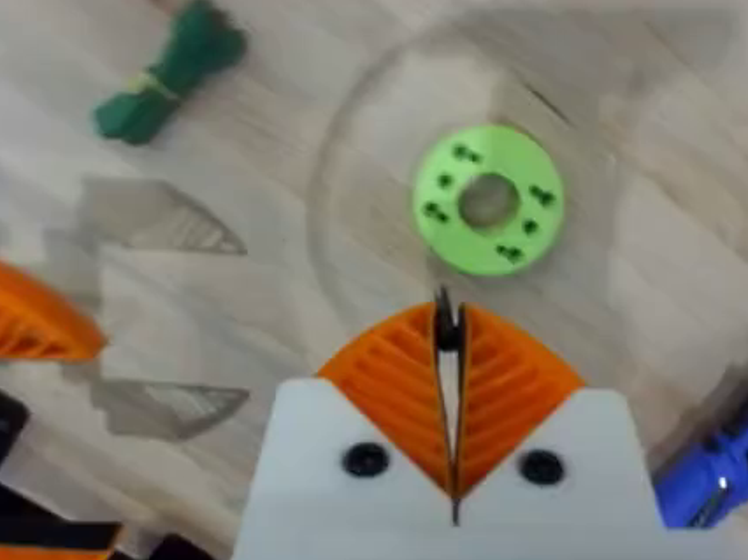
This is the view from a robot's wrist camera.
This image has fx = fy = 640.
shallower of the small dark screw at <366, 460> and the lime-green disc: The small dark screw.
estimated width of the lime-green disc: 0.089 metres.
